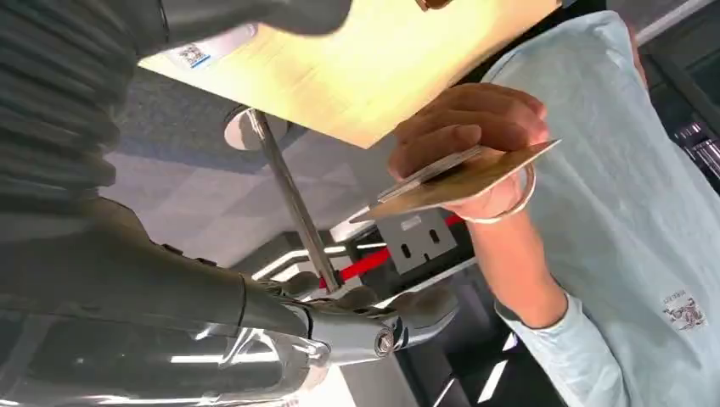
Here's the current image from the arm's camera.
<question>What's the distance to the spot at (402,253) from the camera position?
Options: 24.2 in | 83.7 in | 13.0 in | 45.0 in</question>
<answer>45.0 in</answer>
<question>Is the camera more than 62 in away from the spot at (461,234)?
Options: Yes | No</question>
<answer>No</answer>
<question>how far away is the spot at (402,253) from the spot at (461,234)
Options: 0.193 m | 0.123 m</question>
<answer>0.193 m</answer>
